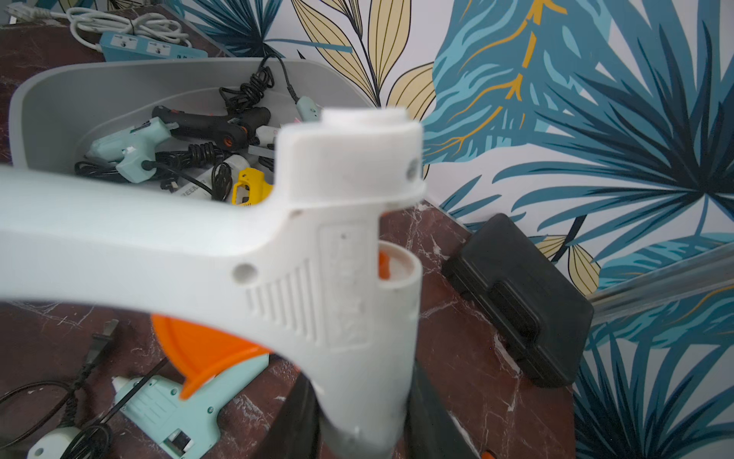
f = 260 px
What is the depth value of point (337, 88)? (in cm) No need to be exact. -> 53 centimeters
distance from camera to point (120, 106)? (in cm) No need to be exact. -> 37 centimeters
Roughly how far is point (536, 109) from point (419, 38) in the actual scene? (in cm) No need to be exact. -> 22 centimeters
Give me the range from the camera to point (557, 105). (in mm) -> 398 millimeters
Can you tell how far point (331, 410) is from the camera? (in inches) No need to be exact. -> 3 inches
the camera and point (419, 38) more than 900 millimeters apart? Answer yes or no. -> no
